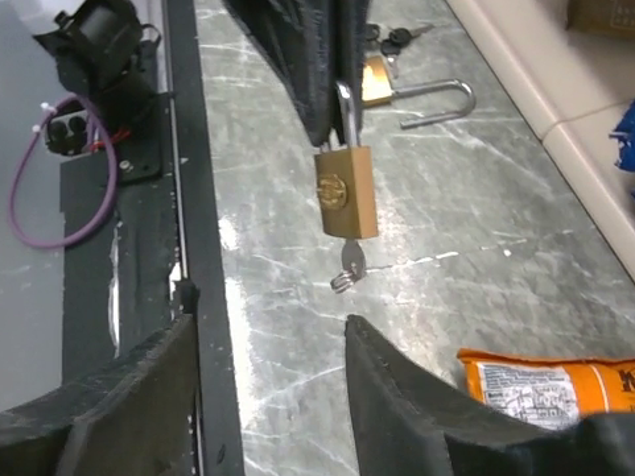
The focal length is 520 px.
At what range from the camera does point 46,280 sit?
0.498 metres

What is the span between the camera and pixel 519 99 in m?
0.526

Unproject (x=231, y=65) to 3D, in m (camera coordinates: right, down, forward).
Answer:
(-0.100, -0.200, 0.607)

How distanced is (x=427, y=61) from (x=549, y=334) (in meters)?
0.314

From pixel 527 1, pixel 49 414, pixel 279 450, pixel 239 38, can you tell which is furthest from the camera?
pixel 239 38

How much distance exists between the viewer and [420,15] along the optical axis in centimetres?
60.7

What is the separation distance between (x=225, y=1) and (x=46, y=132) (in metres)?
0.455

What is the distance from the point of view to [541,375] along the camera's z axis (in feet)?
1.258

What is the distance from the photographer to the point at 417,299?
45.5cm

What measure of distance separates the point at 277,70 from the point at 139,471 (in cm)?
15.4

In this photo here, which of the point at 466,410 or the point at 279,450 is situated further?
the point at 279,450

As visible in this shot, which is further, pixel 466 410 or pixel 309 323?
pixel 309 323

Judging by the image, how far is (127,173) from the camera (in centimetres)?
54.1

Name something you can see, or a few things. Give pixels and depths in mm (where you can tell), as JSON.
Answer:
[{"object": "small silver key", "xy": [346, 267]}, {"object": "padlock", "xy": [345, 191], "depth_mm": 180}]

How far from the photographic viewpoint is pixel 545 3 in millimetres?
557

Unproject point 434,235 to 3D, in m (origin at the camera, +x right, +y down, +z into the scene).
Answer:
(0.106, -0.002, 0.482)

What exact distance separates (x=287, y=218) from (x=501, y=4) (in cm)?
32.1

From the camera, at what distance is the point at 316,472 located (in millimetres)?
399
